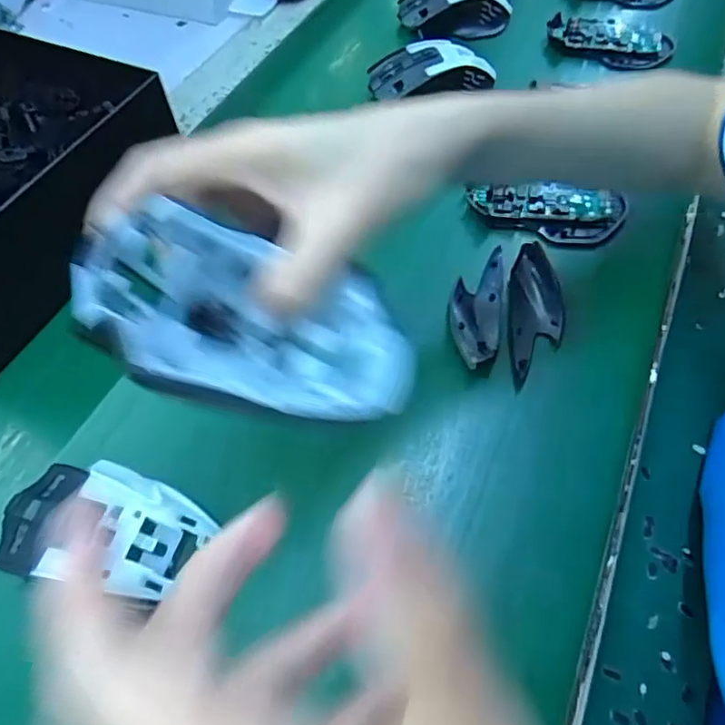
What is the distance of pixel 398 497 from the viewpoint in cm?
32.3

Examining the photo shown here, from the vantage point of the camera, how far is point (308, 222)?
0.21 metres

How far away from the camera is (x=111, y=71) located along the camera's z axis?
399 mm

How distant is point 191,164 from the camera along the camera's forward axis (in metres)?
0.20

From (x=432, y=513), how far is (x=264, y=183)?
201 mm

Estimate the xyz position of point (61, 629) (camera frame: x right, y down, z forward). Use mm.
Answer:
(-63, 56, 126)

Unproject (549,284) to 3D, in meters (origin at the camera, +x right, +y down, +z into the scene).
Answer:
(0.126, -0.053, 0.379)

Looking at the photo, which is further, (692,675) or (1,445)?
(1,445)

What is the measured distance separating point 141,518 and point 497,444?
198mm

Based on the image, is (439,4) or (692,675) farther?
(439,4)

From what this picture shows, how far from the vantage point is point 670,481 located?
0.32 metres

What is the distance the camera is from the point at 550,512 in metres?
0.33

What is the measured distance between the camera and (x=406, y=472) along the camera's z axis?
12.95 inches

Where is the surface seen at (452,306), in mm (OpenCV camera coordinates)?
(60, -38, 375)

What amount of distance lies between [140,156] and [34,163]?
295mm

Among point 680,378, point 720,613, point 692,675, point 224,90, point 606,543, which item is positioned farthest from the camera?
point 224,90

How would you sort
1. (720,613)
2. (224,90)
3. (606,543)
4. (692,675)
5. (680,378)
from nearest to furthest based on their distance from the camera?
(720,613), (692,675), (606,543), (680,378), (224,90)

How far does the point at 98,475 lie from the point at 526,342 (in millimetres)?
260

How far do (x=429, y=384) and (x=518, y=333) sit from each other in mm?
70

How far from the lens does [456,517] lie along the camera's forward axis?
12.63 inches

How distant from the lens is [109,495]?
0.959ft

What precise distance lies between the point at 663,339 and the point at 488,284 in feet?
0.38

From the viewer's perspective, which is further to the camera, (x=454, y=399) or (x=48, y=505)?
(x=454, y=399)
